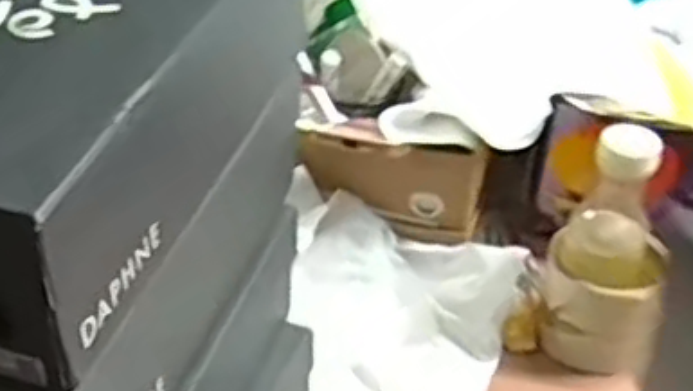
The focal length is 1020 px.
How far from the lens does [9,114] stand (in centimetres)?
39.8

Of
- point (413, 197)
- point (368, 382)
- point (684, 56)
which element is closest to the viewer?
point (368, 382)

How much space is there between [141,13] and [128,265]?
0.391 feet

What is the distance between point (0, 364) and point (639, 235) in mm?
533

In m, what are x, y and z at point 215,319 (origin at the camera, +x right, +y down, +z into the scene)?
(-0.072, 0.068, 0.548)

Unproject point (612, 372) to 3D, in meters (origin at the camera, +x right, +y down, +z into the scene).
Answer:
(0.199, 0.134, 0.788)

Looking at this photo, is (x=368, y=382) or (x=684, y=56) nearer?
(x=368, y=382)

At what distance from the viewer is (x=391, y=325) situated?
80.9cm

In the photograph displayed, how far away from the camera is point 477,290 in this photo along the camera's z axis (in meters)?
0.793

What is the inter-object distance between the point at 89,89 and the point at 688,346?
0.332 meters

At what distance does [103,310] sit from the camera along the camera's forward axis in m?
0.411

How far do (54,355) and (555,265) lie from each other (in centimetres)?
47.9

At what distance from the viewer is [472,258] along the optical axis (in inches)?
32.07

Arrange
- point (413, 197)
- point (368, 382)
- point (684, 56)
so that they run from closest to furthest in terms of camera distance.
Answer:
point (368, 382) < point (413, 197) < point (684, 56)

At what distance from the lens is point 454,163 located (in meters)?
0.828

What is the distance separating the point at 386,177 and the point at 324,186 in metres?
0.056

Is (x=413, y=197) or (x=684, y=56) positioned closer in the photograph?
(x=413, y=197)

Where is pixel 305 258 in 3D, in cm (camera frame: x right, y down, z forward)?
(-3.3, 5.0, 81.3)

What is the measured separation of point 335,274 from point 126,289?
402 millimetres

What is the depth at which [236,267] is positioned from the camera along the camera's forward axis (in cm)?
57.3

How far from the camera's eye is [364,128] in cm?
79.2

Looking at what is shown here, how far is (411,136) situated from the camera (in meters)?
0.793
